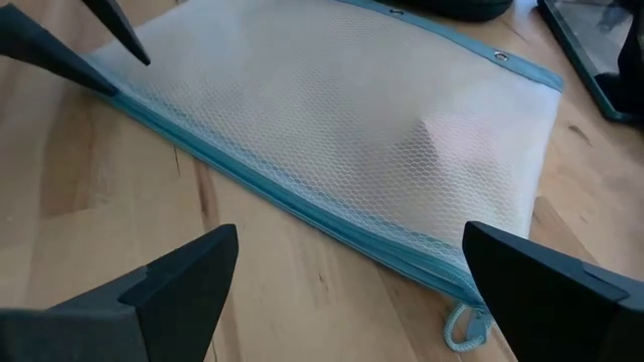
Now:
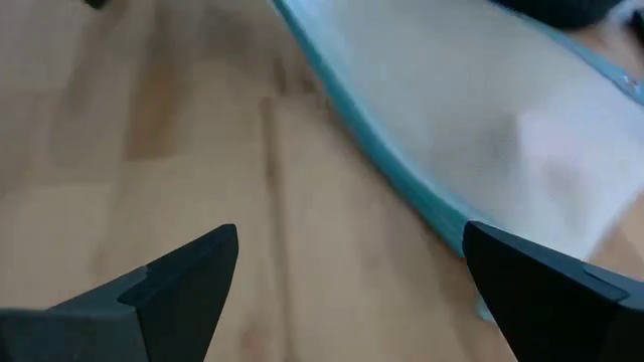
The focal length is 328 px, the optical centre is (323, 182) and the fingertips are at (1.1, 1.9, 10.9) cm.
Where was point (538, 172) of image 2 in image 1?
[461, 170]
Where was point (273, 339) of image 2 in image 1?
out of view
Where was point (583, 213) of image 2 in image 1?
[511, 205]
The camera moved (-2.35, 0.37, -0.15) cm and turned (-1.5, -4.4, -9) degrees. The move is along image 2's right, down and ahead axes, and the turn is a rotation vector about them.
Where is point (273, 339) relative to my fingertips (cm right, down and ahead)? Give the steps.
In image 1: out of view, so can't triangulate
Depth by eye ~ 15.9 cm
Right of the camera = (x - centre x) * depth / focal length = (273 - 323) * 15.9 / 328 = -2.4 cm
Down from the camera = (y - centre y) * depth / focal length = (339 - 182) * 15.9 / 328 = 7.6 cm
Offset = (right, down, depth) - fingertips = (-2.4, 7.6, 15.9) - (1.1, 1.9, 10.9) = (-3.5, 5.7, 5.0) cm
Between the fingers? no
